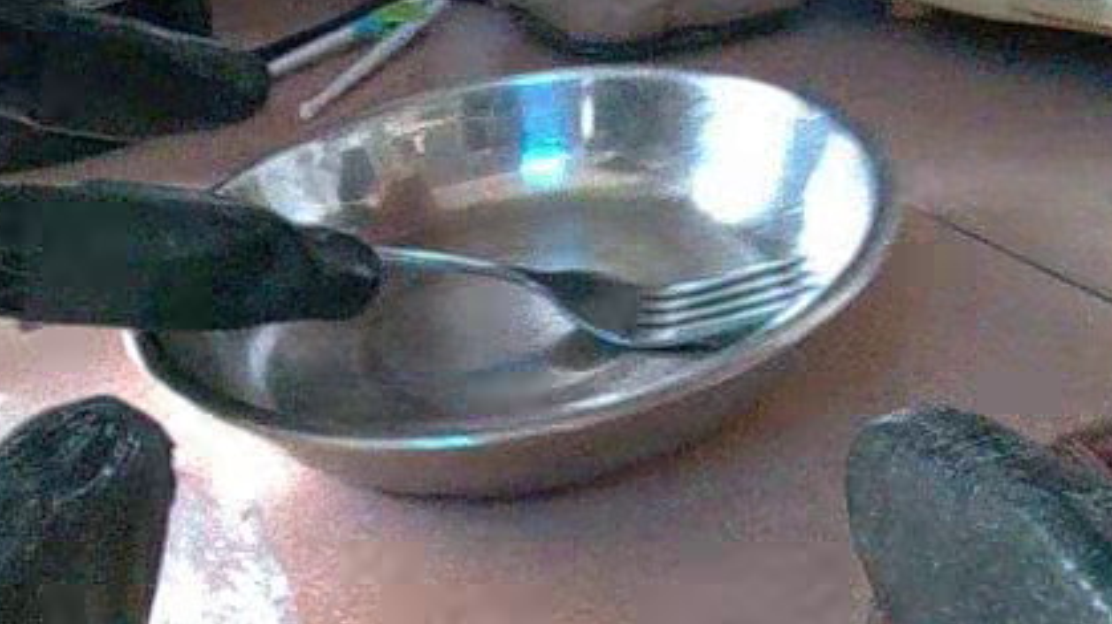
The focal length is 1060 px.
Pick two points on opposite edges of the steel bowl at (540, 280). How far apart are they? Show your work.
Real size: about 15.2 cm
Endpoints: (142, 360), (894, 210)
Size in the image = sqrt((894 - 142)^2 + (360 - 210)^2) = 767 px
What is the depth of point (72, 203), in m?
0.18
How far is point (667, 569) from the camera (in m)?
0.18
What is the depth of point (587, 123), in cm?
28.0
